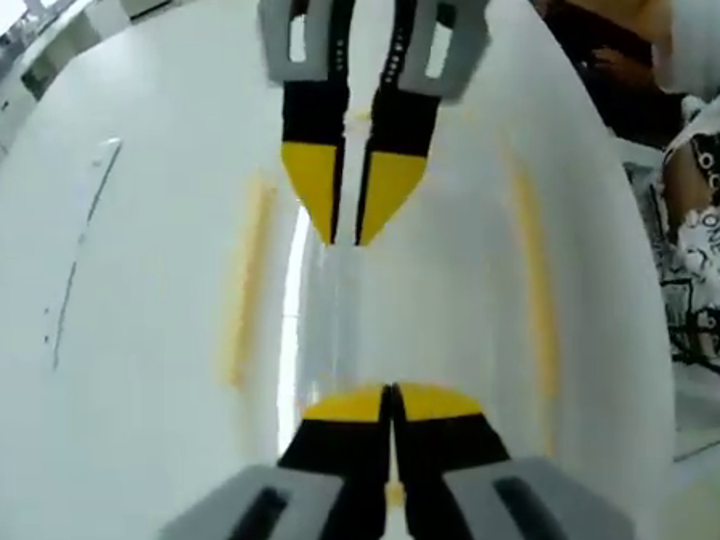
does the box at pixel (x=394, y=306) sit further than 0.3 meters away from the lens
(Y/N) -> N
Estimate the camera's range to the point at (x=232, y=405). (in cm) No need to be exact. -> 21 centimeters, roughly.
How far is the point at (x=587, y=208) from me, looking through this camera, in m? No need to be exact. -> 0.22 meters.
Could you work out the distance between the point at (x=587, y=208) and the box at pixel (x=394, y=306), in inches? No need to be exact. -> Somewhere around 7 inches.
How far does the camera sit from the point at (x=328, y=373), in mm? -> 209 millimeters or so.
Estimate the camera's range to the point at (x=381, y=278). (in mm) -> I'd estimate 227 millimeters.
